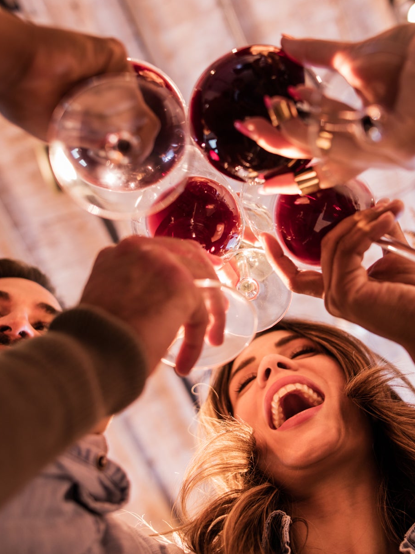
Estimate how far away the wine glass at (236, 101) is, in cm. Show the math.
Opposite edges: (251, 45), (251, 183)
Physical span ≈ 8.8 cm
Span in pixels = 183 − 45 = 138 px
Focal length ≈ 820 px
Distance from the camera = focal length × physical span ÷ span in pixels = 820 × 8.8 ÷ 138 = 52.3 cm
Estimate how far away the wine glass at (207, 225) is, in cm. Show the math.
Opposite edges: (139, 218), (274, 325)
Physical span ≈ 11.9 cm
Span in pixels = √((274 − 139)² + (325 − 218)²) = 172 px
Distance from the camera = focal length × physical span ÷ span in pixels = 820 × 11.9 ÷ 172 = 56.7 cm
